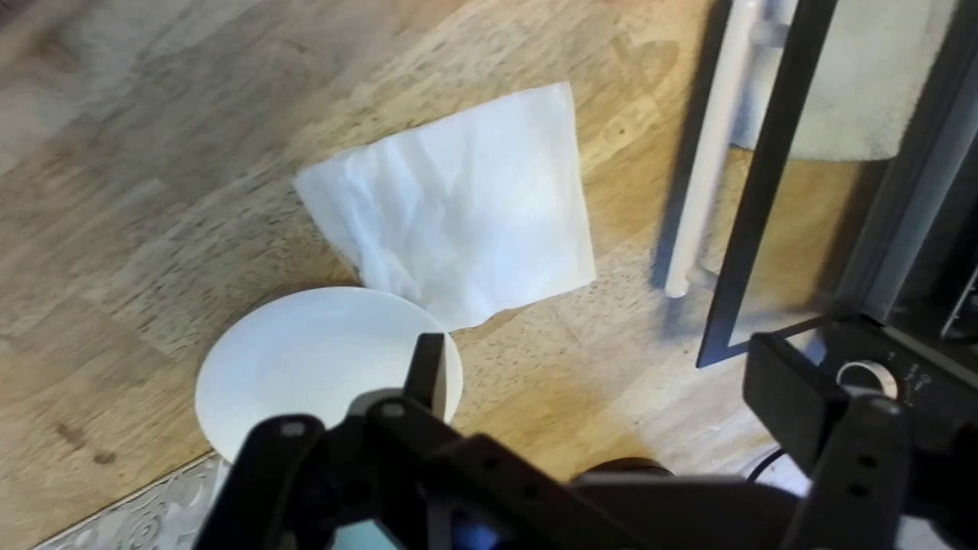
If you guide a person sharing the camera's view toward the white plate at pixel (317, 348) by clock directions, with 12 straight ahead, is it closer to 9 o'clock or 3 o'clock?
=> 9 o'clock
Cutting the print down the middle and keeping only the right piece, would you still have most of the white plate at pixel (317, 348)?
=> no
